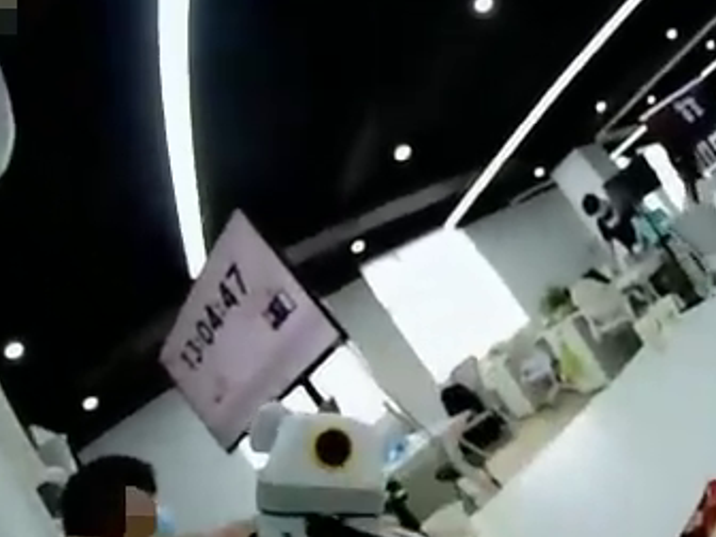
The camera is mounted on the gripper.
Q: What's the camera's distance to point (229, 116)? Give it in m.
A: 2.83
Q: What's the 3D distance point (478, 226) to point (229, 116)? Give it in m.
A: 4.10
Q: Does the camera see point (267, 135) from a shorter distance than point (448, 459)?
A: No.
